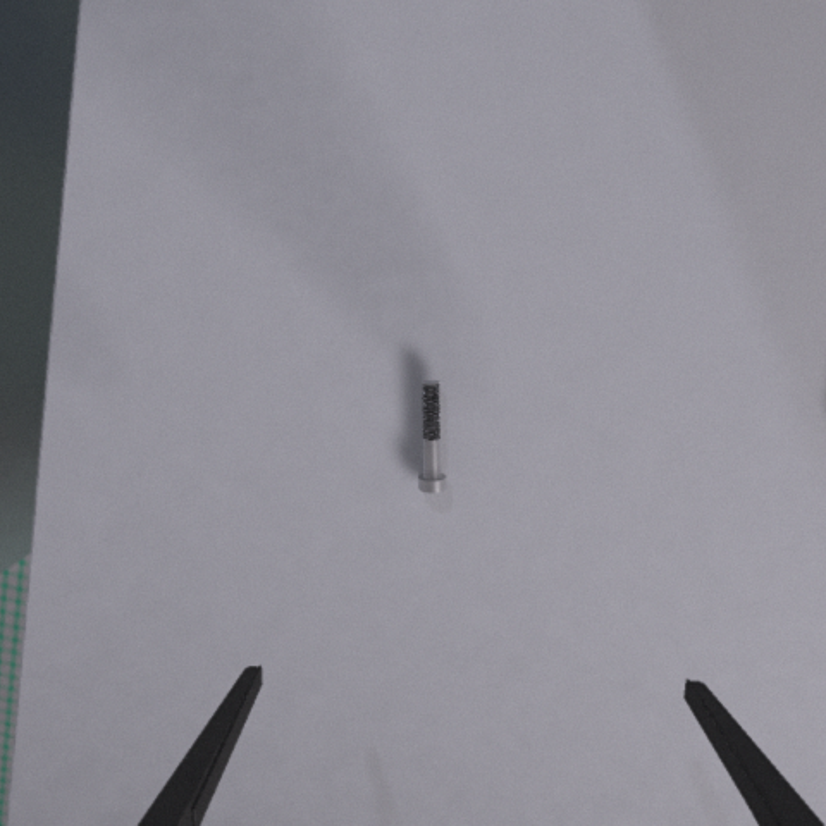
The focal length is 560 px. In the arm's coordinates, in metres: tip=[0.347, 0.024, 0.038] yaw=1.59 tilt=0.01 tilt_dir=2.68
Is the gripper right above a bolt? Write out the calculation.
Bolt: at (431, 441)
Spot straight below the gripper: (461, 568)
Error right in the picture ≈ -0.011 m
Error up in the picture ≈ 0.048 m
Picture right, in the arm's axes = (cos(yaw), sin(yaw)) = (cos(1.59), sin(1.59)) = (-0.019, 1.000)
Picture up, in the arm's axes = (-sin(yaw), cos(yaw)) = (-1.000, -0.019)
Move = error right · picture right + error up · picture up = -0.011 · (-0.019, 1.000) + 0.048 · (-1.000, -0.019) = (-0.048, -0.012) m
Target = tip + move = (0.347, 0.024) + (-0.048, -0.012) = (0.299, 0.012) m
Length of the move = √((-0.048)² + (-0.012)²) = 0.049 m
Lined up (within 0.02 m)? 0.049 ≥ 0.02, so no
